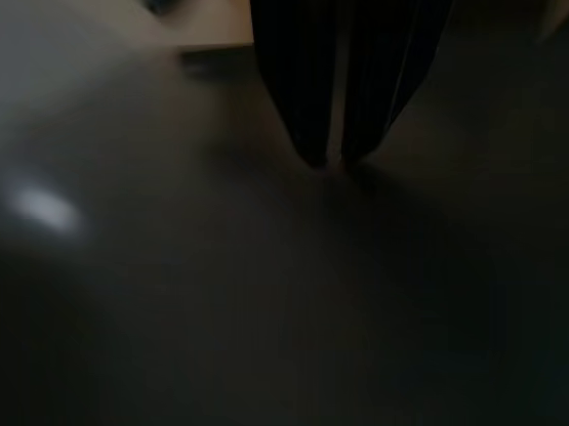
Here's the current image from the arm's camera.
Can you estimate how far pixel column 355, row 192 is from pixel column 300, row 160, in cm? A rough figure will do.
Around 2 cm.
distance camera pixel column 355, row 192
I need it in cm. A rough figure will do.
9 cm from the camera.
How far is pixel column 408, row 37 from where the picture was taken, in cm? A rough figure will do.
The depth is 7 cm.
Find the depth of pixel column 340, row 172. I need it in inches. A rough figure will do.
Around 4 in.
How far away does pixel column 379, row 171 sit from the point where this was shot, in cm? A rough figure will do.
10 cm or so.
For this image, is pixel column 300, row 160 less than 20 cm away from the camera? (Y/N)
Y.
